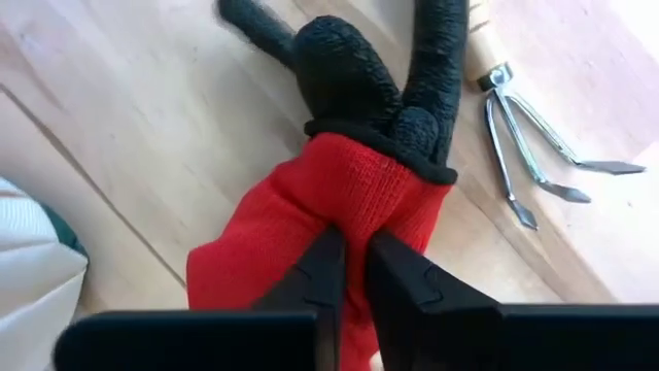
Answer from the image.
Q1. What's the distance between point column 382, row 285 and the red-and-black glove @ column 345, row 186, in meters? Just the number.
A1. 0.029

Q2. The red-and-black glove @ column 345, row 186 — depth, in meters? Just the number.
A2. 0.094

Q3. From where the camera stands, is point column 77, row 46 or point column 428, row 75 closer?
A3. point column 428, row 75

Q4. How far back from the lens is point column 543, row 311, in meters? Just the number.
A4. 0.035

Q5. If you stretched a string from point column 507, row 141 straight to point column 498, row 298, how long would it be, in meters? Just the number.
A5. 0.071

